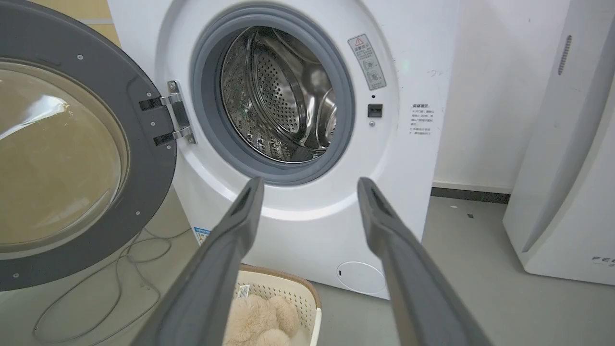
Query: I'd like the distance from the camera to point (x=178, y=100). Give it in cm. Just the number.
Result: 49.2
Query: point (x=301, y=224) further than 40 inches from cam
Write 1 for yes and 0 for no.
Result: 0
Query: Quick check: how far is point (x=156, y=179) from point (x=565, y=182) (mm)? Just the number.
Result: 876
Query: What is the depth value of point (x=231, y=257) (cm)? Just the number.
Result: 7.3
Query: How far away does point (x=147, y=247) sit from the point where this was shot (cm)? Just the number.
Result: 83.8
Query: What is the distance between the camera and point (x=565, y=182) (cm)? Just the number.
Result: 48.2
